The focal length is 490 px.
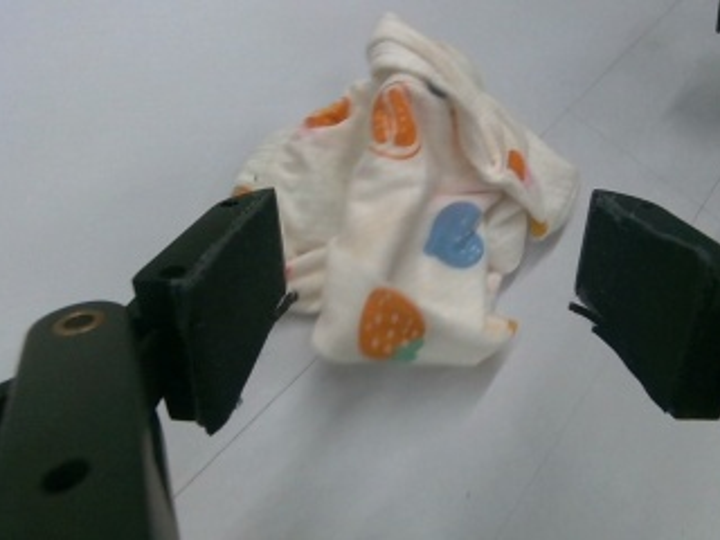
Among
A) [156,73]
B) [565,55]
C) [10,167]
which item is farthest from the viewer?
[565,55]

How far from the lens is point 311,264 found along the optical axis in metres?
0.19

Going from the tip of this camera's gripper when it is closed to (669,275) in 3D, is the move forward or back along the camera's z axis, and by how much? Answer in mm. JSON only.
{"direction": "back", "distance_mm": 26}

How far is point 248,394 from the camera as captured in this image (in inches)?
7.21

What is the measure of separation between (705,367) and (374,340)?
0.314 feet

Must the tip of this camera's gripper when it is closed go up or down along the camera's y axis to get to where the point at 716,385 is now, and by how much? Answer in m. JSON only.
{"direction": "down", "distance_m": 0.024}

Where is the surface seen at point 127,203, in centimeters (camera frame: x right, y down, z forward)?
(-9.9, -2.8, 21.5)

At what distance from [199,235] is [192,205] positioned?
0.13 meters

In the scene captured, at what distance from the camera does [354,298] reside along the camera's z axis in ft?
0.52

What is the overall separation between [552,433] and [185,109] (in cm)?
22.1

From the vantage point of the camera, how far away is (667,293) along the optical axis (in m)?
0.08

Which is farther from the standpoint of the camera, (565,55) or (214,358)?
(565,55)

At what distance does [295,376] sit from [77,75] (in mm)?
184

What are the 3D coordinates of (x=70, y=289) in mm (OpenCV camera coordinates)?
(-111, 7, 195)

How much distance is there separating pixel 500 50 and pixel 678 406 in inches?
10.52

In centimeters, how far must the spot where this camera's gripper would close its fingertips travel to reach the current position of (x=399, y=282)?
7.2

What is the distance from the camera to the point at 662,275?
83mm

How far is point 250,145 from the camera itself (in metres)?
0.24

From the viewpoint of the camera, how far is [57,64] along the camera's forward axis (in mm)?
247

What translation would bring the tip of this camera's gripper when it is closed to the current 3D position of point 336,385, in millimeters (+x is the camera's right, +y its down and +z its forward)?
(-22, 49, 81)

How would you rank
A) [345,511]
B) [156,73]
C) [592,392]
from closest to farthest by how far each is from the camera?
[345,511], [592,392], [156,73]

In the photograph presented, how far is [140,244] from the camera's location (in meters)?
0.21

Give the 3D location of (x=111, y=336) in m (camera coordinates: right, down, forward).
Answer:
(-0.037, 0.010, 0.075)

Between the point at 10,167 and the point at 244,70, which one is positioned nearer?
the point at 10,167

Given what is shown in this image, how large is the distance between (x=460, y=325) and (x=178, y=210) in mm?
129

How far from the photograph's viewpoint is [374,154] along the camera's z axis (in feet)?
0.57

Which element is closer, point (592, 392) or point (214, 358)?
point (214, 358)
